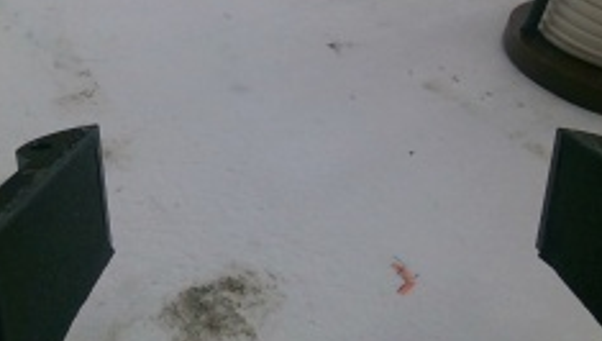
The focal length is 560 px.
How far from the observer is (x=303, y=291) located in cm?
15.6

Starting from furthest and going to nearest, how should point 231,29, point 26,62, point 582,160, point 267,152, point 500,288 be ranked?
point 231,29 → point 26,62 → point 267,152 → point 500,288 → point 582,160

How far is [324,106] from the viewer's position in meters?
0.229

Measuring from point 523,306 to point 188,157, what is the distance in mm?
116

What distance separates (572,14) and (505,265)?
0.458 ft

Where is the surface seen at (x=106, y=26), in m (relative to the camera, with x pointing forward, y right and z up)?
(0.261, -0.094, 0.069)

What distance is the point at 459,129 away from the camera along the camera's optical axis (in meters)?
0.227

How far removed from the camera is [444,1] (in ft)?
1.078

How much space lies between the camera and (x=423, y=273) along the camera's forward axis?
167mm

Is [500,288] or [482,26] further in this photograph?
[482,26]

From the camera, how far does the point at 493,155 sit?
21.6cm

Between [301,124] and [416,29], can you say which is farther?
[416,29]

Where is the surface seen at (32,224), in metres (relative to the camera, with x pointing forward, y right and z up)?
(0.065, -0.032, -0.006)

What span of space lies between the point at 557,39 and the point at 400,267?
0.521 feet

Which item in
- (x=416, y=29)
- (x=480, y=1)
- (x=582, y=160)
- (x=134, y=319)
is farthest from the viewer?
(x=480, y=1)

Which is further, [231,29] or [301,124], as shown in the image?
[231,29]

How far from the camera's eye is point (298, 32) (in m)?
0.277

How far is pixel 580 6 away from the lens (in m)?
0.248

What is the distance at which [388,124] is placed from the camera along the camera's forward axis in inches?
8.83

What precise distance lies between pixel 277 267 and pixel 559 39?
184mm

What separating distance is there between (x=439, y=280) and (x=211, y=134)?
0.312 feet

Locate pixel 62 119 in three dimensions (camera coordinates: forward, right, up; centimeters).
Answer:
(20.2, -8.9, 1.9)

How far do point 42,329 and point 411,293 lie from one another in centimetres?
11.4
